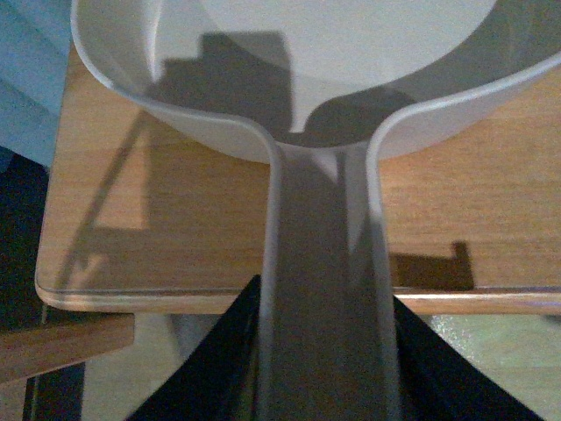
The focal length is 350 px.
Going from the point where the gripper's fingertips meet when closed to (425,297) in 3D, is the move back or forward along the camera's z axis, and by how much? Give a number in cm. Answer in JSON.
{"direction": "forward", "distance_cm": 4.3}

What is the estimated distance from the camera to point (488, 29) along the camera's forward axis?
0.530 ft

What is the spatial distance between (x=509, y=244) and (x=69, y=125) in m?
0.221

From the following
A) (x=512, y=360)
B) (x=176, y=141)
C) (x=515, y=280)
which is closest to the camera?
(x=515, y=280)

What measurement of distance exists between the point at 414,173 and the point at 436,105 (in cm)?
7.2

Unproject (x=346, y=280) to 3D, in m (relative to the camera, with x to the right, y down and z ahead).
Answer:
(0.017, 0.017, 0.091)

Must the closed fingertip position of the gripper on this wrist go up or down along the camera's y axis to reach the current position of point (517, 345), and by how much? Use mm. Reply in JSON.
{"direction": "down", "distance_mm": 201}

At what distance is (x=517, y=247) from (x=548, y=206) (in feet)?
0.072

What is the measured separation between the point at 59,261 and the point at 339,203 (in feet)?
0.481

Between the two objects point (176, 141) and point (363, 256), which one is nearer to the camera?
point (363, 256)

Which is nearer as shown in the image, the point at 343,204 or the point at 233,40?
the point at 343,204

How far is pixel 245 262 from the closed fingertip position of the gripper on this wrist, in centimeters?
6.0

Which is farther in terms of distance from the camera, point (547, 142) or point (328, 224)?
point (547, 142)

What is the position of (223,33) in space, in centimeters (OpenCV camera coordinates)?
(-3.0, -9.7, 18.5)

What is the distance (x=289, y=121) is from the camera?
164 millimetres

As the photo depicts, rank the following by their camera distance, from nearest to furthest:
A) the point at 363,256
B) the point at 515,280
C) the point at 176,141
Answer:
1. the point at 363,256
2. the point at 515,280
3. the point at 176,141

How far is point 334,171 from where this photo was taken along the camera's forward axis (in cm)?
10.5

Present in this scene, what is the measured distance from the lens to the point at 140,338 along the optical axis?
0.697 metres

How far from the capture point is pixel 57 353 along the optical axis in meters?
0.490

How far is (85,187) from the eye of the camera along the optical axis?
6.99 inches

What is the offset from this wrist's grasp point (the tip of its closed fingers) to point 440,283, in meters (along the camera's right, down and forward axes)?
(0.057, 0.007, 0.042)

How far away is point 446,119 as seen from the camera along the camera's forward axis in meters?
0.102

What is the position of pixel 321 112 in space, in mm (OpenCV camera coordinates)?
(19, -48, 164)

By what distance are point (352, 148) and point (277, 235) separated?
0.039 m

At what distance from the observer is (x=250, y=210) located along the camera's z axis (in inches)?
6.41

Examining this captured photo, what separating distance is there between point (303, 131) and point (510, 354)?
2.106 ft

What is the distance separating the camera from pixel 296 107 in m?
0.167
